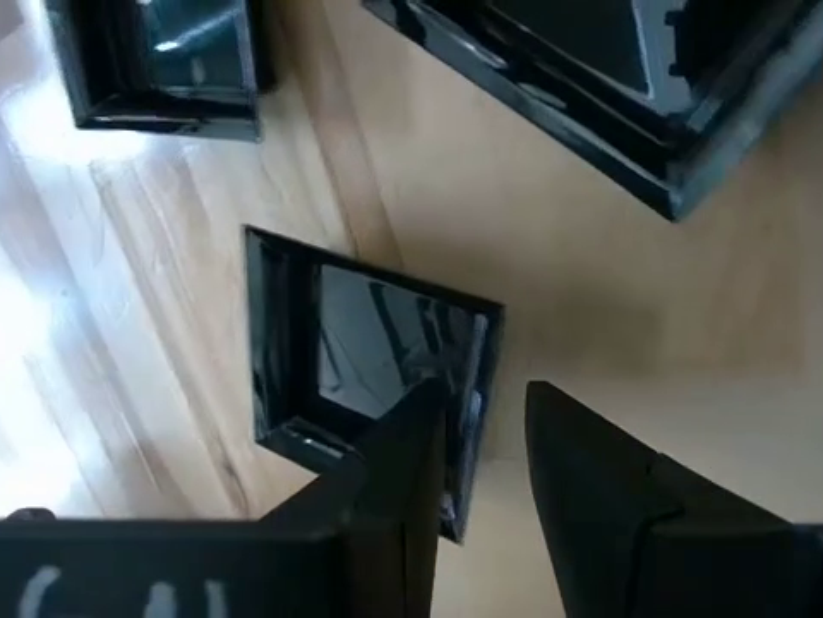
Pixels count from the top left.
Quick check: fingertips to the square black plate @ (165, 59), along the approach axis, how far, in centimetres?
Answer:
Measured along the approach axis, the fingertips are short of the square black plate @ (165, 59) by 4.4 centimetres.
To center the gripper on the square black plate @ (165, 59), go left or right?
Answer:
To reach the square black plate @ (165, 59), the hand has to go left.
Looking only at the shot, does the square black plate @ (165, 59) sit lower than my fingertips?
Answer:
No.
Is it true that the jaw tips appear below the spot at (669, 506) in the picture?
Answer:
No.
